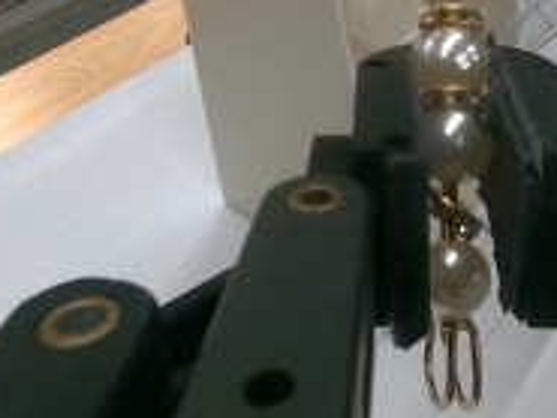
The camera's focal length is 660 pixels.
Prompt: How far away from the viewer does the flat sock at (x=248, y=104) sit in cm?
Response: no flat sock in this image

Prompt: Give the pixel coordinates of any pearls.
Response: (x=447, y=55)

